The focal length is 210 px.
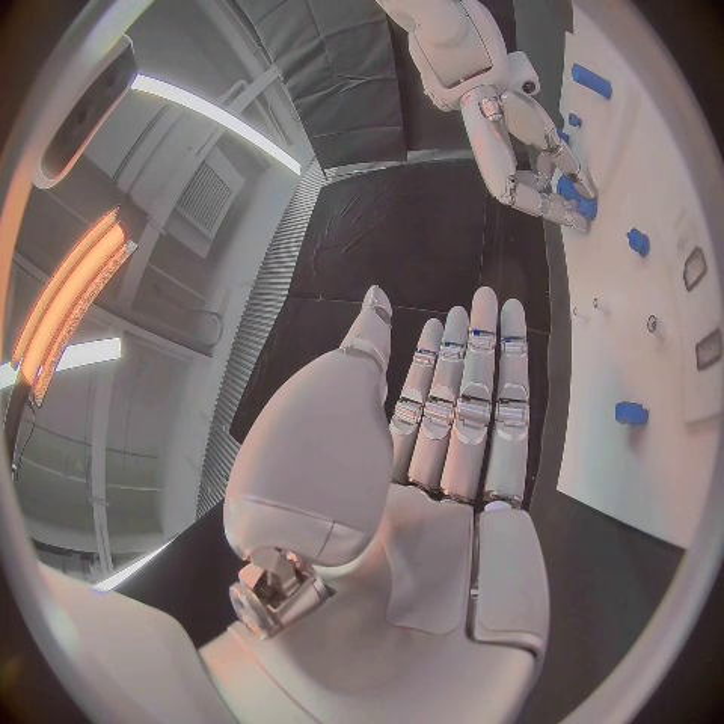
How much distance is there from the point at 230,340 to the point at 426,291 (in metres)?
1.414

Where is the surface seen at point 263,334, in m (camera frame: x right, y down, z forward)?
(-0.640, -0.152, 1.188)

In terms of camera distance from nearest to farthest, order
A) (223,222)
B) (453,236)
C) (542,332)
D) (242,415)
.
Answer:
(542,332)
(453,236)
(242,415)
(223,222)

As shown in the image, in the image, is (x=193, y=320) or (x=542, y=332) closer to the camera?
(x=542, y=332)

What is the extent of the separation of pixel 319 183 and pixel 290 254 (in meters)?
0.560

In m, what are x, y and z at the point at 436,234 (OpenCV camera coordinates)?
(0.311, -0.454, 0.799)

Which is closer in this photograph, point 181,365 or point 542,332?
point 542,332

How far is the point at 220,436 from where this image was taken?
3.828ft

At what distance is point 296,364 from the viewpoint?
0.958 metres

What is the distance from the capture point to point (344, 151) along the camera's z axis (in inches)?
41.36

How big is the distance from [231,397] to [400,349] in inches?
45.02

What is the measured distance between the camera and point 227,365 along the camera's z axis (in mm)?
1313

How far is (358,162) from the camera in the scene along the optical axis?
109.3 cm

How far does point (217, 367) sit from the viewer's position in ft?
4.497

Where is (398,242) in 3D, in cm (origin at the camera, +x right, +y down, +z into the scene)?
(15.4, -45.0, 87.2)

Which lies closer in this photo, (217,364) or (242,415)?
(242,415)

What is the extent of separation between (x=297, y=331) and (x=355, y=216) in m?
0.599

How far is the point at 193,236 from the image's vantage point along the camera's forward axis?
1444 mm

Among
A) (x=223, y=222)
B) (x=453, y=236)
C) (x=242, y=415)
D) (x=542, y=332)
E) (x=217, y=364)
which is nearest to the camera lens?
(x=542, y=332)

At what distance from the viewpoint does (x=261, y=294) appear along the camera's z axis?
4.286 ft

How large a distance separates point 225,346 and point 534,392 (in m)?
1.865

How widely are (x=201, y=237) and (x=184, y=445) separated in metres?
1.592

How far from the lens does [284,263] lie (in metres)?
1.266
